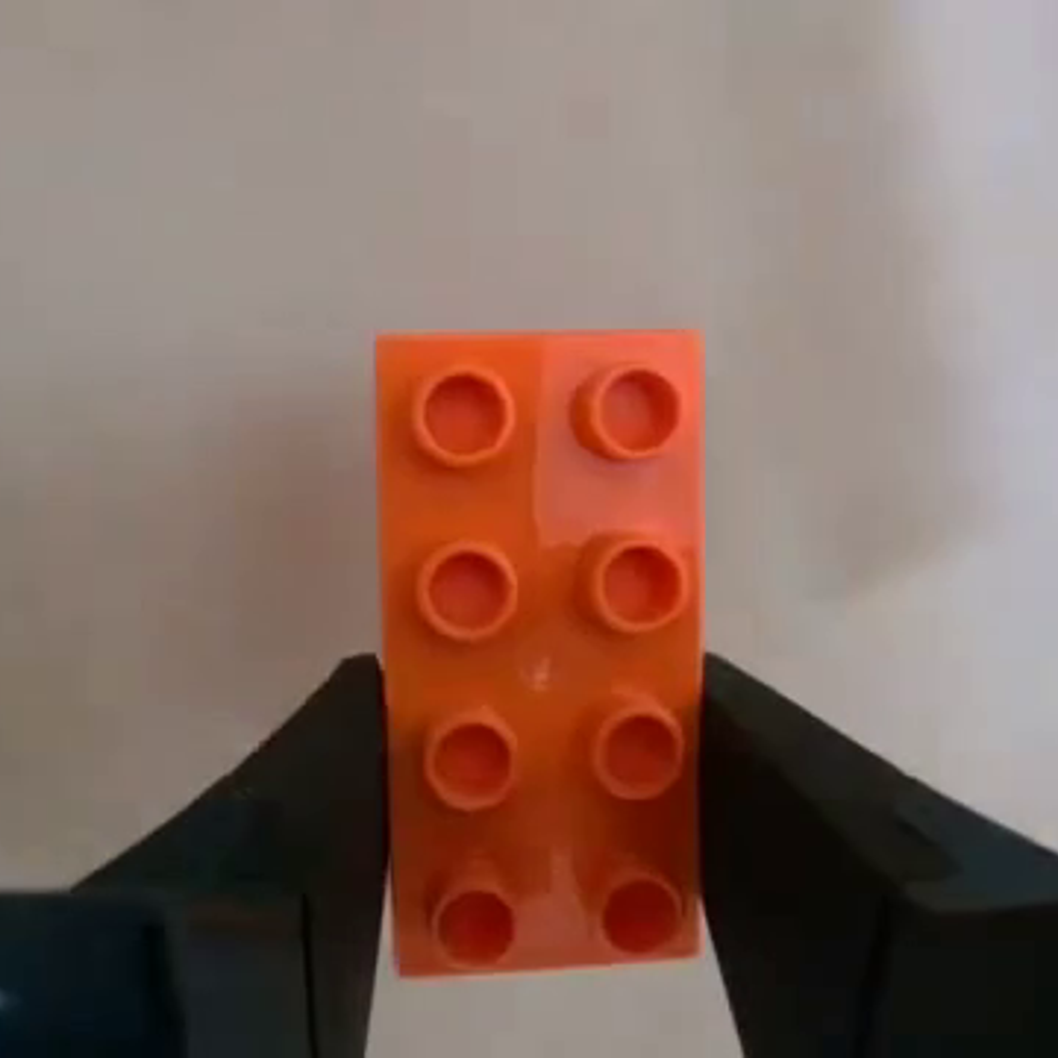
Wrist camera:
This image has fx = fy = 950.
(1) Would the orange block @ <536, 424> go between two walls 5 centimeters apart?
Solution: Yep
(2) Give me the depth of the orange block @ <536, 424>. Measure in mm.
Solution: 90 millimeters
